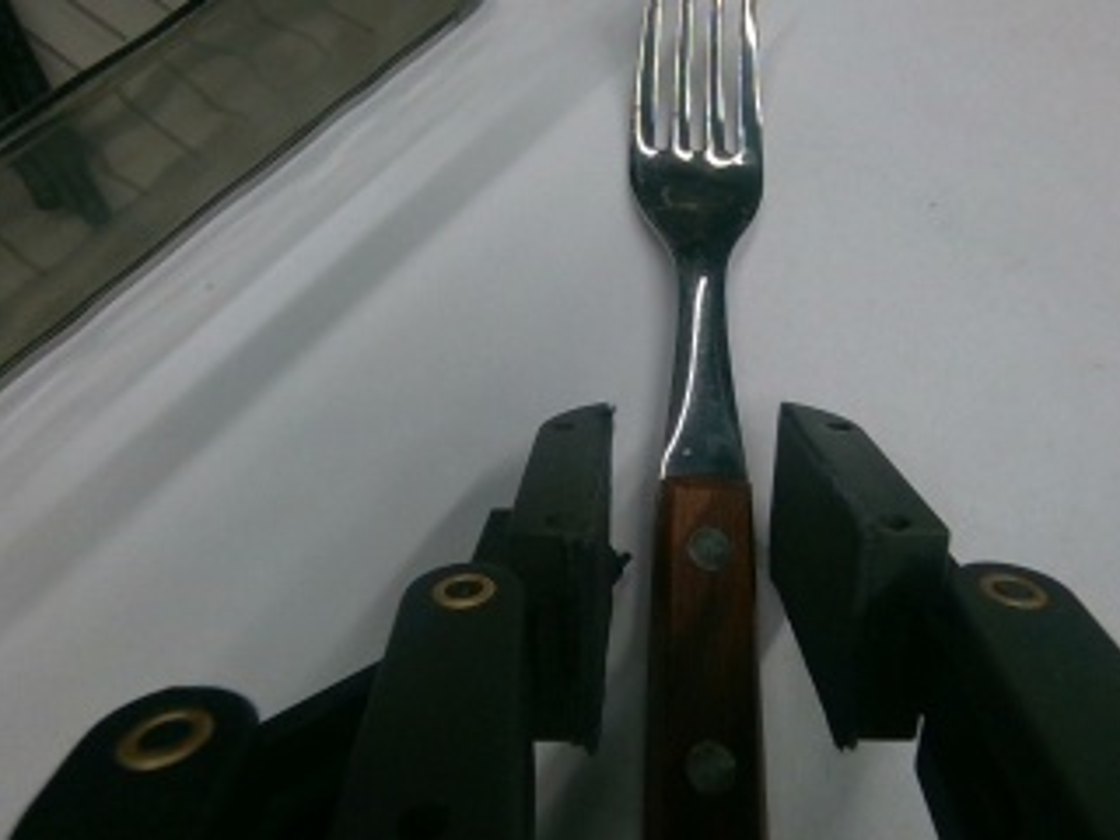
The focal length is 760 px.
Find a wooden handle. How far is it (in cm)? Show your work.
Pixel: (705, 764)
Opposite edges: (652, 659), (757, 659)
Span in pixels = 757 − 652 = 105 px
True span ≈ 1.2 cm
Distance from the camera = focal length × true span ÷ span in pixels = 760 × 1.2 ÷ 105 = 8.7 cm
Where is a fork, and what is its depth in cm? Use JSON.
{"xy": [694, 148], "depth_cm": 14.0}
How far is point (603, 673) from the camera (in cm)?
8.6
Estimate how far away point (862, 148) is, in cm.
14.4
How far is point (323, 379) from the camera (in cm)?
12.1
